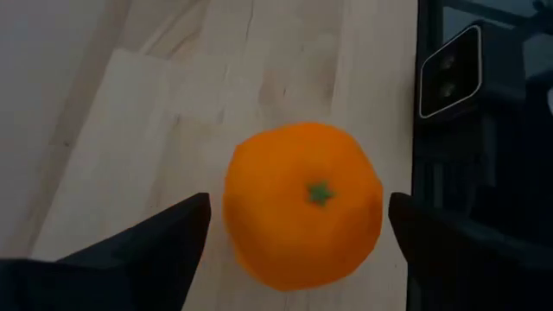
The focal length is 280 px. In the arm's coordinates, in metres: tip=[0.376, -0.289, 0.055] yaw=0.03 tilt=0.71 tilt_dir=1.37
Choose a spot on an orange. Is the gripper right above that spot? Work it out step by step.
Orange: pixel (302, 203)
Spot straight below the gripper: (304, 206)
Gap right in the picture ≈ -0.001 m
Gap up in the picture ≈ 0.001 m
Picture right, in the arm's axes = (cos(yaw), sin(yaw)) = (cos(0.03), sin(0.03)) = (1.000, 0.030)
Picture up, in the arm's axes = (-sin(yaw), cos(yaw)) = (-0.030, 1.000)
Move = gap right * picture right + gap up * picture up = -0.001 * (1.000, 0.030) + 0.001 * (-0.030, 1.000) = (-0.001, 0.001) m
New position = tip + move = (0.376, -0.289) + (-0.001, 0.001) = (0.375, -0.288) m
Distance to move = sqrt((-0.001)^2 + 0.001^2) = 0.001 m
Lined up (within 0.02 m)? 0.001 < 0.02, so yes
